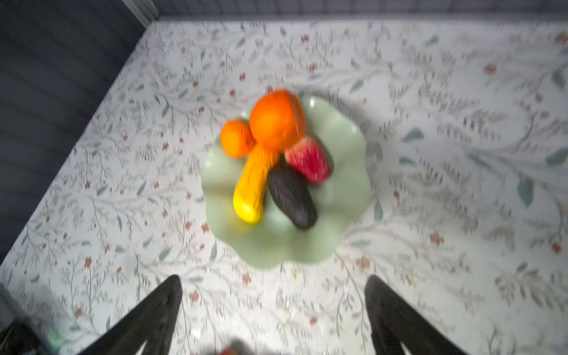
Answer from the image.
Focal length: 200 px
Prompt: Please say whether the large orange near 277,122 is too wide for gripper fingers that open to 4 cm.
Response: yes

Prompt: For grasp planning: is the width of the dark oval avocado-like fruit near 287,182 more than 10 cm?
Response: no

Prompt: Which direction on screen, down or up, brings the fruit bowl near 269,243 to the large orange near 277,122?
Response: up

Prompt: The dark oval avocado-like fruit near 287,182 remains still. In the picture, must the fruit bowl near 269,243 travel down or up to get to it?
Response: up

